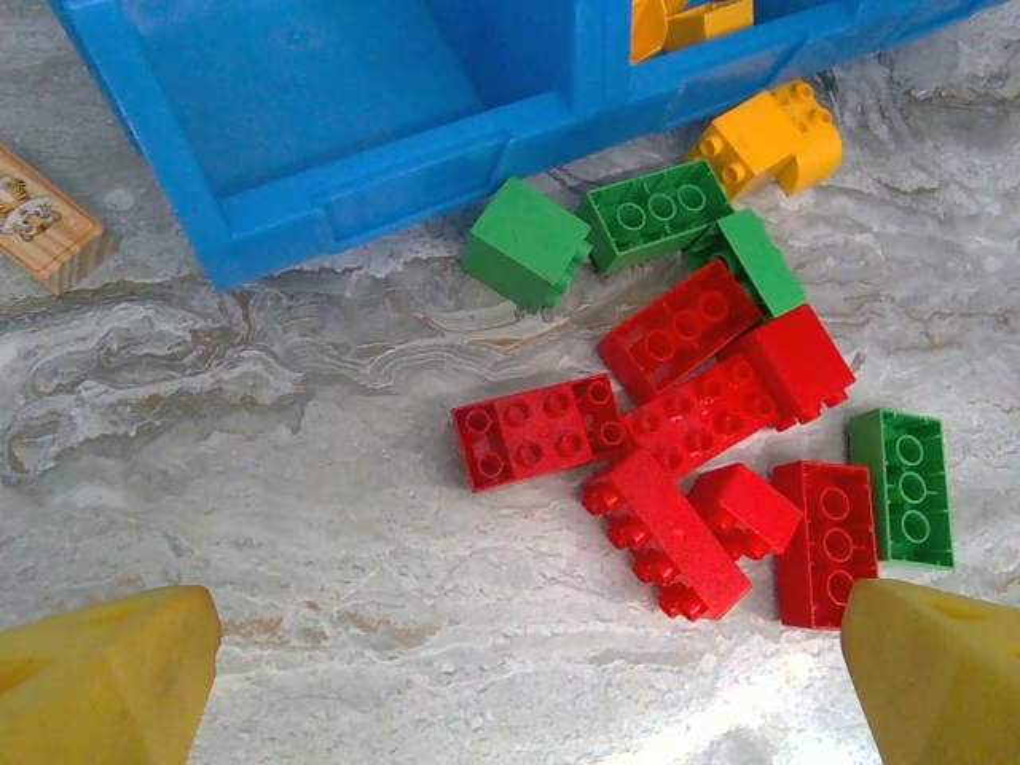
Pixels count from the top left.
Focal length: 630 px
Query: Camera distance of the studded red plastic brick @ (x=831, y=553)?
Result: The depth is 25.0 cm.
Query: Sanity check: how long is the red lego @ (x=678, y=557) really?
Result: My estimate is 6.4 cm.
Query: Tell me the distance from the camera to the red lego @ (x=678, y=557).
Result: Close to 22.0 cm.
